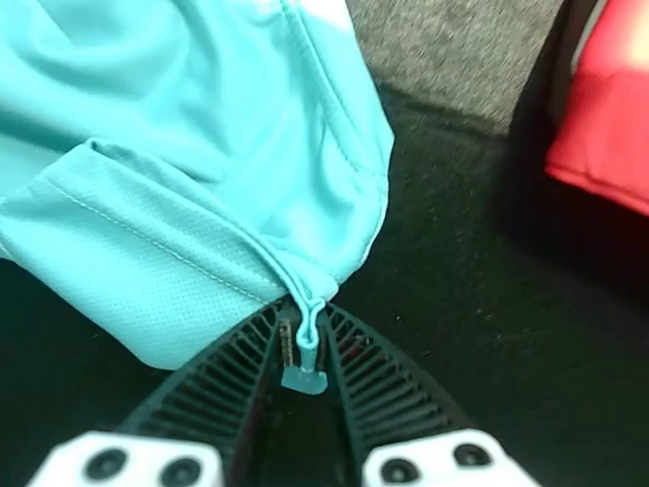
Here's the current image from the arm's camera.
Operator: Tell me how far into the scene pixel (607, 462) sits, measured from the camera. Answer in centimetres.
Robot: 23.9 centimetres
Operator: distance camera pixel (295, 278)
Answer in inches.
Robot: 5.7 inches
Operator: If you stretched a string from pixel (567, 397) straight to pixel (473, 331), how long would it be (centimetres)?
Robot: 6.3 centimetres
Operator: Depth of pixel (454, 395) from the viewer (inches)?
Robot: 8.8 inches
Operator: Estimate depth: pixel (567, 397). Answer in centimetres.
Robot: 22.9 centimetres
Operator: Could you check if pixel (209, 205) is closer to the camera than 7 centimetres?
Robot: No
